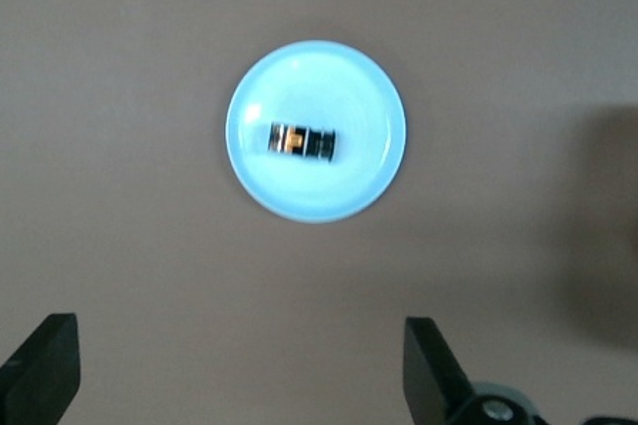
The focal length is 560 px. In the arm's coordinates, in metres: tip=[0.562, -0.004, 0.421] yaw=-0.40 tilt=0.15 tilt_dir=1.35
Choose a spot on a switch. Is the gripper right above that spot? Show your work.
Switch: at (303, 140)
Where the gripper would land: (279, 220)
Error right in the image ≈ 0.027 m
Error up in the image ≈ 0.083 m
Image right, in the arm's axes = (cos(yaw), sin(yaw)) = (cos(-0.40), sin(-0.40)) = (0.921, -0.389)
Image up, in the arm's axes = (-sin(yaw), cos(yaw)) = (0.389, 0.921)
Move = error right × image right + error up × image up = 0.027 × (0.921, -0.389) + 0.083 × (0.389, 0.921) = (0.057, 0.066) m
Goal = tip + move = (0.562, -0.004) + (0.057, 0.066) = (0.619, 0.062) m
Distance to move = √(0.057² + 0.066²) = 0.087 m
Lined up (within 0.02 m)? 0.087 ≥ 0.02, so no
